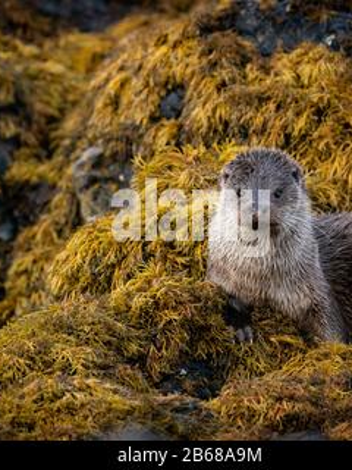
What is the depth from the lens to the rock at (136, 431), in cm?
411.7
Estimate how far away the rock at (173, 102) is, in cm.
803.9
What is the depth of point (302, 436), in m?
4.25
